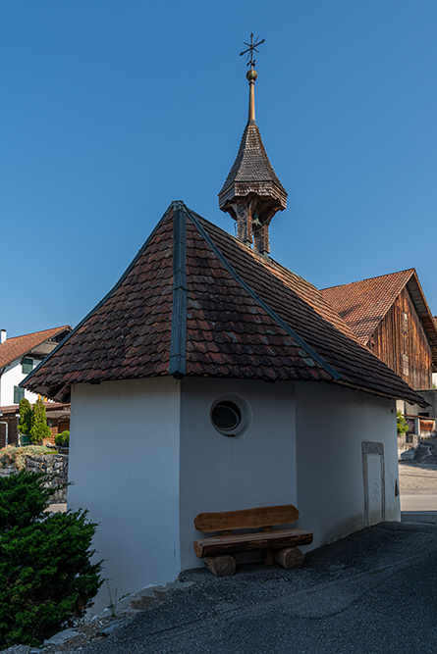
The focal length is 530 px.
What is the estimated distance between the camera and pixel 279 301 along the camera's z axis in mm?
9008

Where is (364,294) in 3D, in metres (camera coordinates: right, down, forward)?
(7.22, -1.60, 26.23)

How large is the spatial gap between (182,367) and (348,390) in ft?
13.0

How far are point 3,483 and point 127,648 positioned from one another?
2318 mm

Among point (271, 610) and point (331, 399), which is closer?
point (271, 610)

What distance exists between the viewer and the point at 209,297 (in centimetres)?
731

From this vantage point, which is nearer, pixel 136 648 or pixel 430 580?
pixel 136 648

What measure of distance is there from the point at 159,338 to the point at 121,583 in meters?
3.18

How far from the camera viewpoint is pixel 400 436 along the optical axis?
78.1 ft

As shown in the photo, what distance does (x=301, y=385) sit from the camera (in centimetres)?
741

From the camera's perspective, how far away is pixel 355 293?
88.0 feet

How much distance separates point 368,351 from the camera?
38.6 feet

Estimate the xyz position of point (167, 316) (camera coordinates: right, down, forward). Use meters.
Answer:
(-0.67, -0.14, 6.93)

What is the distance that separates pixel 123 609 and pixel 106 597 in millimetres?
2365

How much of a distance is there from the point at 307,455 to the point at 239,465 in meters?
1.17

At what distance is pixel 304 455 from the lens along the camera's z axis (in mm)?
7281

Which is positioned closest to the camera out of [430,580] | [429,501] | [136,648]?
[136,648]

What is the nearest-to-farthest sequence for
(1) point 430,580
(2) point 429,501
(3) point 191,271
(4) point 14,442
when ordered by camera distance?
(1) point 430,580 → (3) point 191,271 → (2) point 429,501 → (4) point 14,442

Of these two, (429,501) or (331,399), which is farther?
(429,501)

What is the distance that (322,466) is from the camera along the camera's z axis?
7.72 metres

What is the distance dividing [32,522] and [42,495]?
278mm

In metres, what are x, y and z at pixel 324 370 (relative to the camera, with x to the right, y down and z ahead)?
(1.35, 0.55, 6.77)

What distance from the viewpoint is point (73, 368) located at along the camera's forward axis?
729 centimetres
